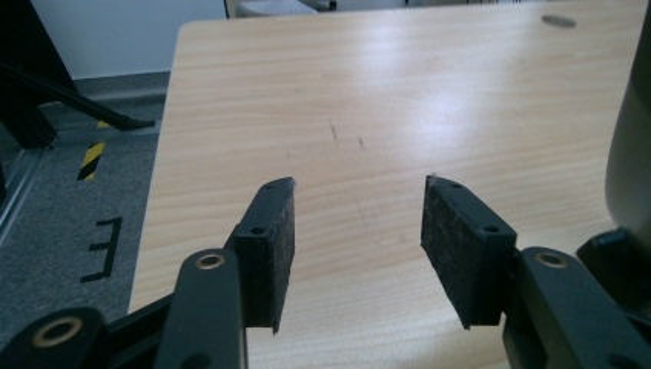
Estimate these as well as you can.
Which is at less depth: point (419, 322) or point (533, 214)? Reply in plain English.
Point (419, 322), I think.

Compute the depth of point (77, 223) in camera coordinates. A rough figure will do. Reply in plain English.
It's 0.94m away.

Give me the depth of point (453, 113). A rough figure will do. Reply in plain English.
Point (453, 113) sits about 0.32m away.

Camera-to-point (585, 93) range? A rough figure will do. Reply in plain English.
It's about 0.36m away.

Let me check the distance from point (533, 214) to point (585, 93). A rough figure will do. Reply in plain English.
About 0.21m apart.

